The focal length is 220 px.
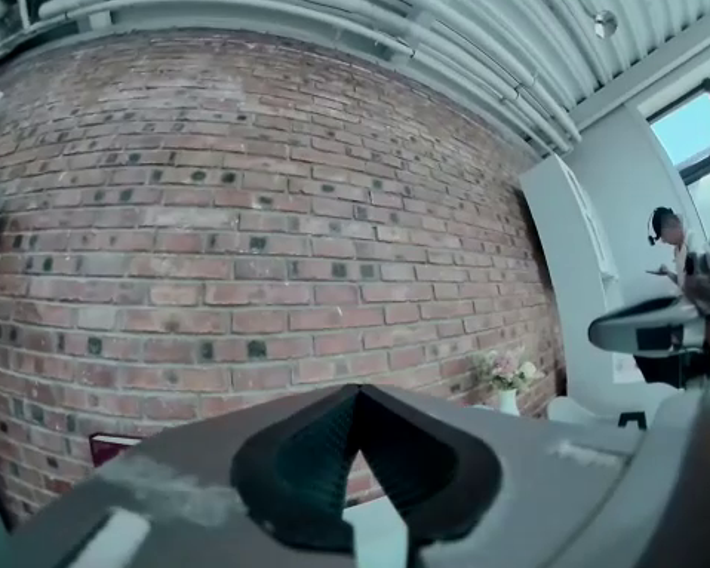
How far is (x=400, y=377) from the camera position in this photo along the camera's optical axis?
0.548 metres

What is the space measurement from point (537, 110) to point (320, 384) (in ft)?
6.828

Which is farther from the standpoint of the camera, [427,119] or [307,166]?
[427,119]

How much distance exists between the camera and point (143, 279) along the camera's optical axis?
361 mm

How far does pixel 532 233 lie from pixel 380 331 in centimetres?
112.8

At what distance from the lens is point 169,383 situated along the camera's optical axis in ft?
1.138

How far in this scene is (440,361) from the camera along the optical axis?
1.993ft

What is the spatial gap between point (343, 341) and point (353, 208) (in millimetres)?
356

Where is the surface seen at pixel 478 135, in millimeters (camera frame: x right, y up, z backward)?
(734, 868, -1074)

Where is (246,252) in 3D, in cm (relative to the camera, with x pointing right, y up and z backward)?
(-23.9, 6.7, -46.3)

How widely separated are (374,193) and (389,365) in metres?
0.487

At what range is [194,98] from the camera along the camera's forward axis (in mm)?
467

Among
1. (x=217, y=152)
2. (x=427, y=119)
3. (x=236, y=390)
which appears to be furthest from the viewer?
(x=427, y=119)

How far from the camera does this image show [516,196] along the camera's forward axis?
3.520 feet

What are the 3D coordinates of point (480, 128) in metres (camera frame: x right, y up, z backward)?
(0.810, 0.981, -1.133)

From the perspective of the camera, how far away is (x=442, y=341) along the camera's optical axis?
62.4 cm

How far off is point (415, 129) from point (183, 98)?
87.8 centimetres

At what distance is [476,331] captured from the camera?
2.267 feet

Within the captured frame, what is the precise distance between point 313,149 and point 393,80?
2.503 feet

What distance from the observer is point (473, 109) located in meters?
1.165

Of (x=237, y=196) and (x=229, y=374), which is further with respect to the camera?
(x=237, y=196)

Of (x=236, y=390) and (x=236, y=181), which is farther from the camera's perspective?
(x=236, y=181)

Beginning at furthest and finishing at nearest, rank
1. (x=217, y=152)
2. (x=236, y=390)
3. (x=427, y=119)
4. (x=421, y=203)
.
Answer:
1. (x=427, y=119)
2. (x=421, y=203)
3. (x=217, y=152)
4. (x=236, y=390)
